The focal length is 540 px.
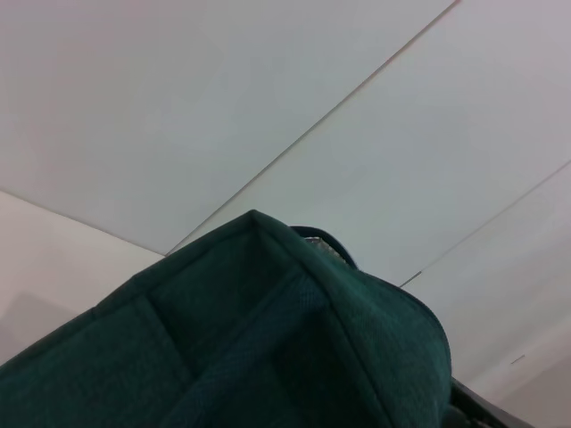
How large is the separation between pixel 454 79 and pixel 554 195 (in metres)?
0.344

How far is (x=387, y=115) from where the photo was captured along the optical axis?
495mm

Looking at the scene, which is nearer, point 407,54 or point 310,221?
point 407,54

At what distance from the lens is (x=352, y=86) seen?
0.454 metres

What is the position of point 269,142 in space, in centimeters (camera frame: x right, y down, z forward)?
(-0.8, -6.3, 46.3)

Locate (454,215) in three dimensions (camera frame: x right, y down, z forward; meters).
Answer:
(0.216, -0.001, 0.676)

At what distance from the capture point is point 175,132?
41.7 cm

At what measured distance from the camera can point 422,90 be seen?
1.605 ft

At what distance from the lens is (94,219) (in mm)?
454

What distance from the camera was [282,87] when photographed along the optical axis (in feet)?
1.397

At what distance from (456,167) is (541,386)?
1236mm

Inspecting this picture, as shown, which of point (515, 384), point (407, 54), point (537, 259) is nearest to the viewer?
point (407, 54)

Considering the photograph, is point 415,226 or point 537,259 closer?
point 415,226

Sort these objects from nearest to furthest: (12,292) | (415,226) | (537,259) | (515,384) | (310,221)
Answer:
(12,292) → (310,221) → (415,226) → (537,259) → (515,384)

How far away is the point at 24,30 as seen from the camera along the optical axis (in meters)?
0.322

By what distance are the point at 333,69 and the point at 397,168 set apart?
16.3cm

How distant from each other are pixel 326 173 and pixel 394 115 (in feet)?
0.269

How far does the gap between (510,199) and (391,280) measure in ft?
0.609

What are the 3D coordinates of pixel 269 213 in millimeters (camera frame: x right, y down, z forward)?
(-10, -3, 536)

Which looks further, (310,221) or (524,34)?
(310,221)

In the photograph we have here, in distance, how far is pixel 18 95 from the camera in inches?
13.74

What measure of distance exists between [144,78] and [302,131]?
0.483ft

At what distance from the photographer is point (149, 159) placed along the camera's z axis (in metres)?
0.427
